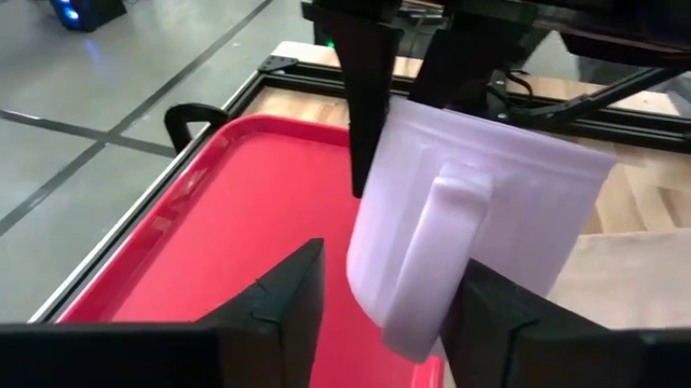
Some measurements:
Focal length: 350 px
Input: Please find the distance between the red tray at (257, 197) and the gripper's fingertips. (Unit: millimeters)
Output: 375
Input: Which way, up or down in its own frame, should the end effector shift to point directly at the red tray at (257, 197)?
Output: down
